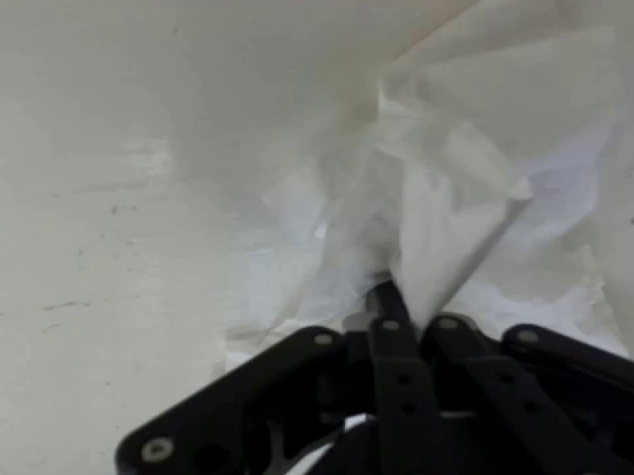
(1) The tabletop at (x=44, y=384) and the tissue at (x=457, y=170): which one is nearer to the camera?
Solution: The tissue
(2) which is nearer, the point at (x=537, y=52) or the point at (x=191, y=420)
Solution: The point at (x=191, y=420)
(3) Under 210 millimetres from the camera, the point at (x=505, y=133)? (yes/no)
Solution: Yes
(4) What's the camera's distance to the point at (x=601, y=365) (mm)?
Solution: 109 millimetres
